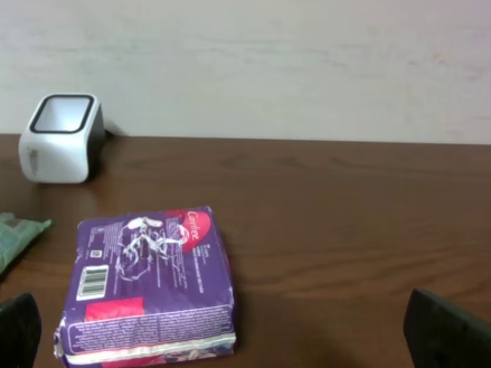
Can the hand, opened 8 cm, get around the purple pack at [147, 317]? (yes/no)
no
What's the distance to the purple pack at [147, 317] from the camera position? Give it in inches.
roughly 8.7 in
